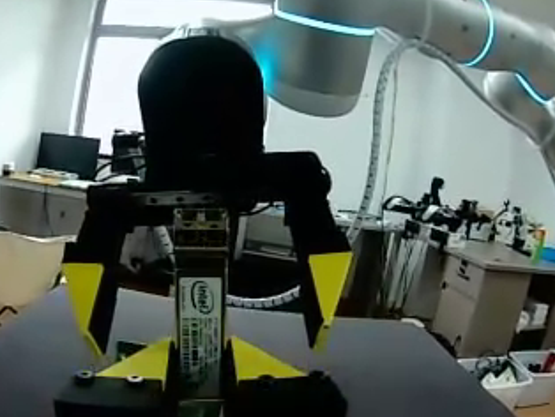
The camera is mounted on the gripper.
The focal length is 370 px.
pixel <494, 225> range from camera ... 2.68 m
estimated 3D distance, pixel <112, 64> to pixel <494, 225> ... 3.57 m
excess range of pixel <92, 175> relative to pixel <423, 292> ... 0.50 m
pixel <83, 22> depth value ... 2.79 m
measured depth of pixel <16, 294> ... 1.16 m
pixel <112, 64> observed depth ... 2.94 m
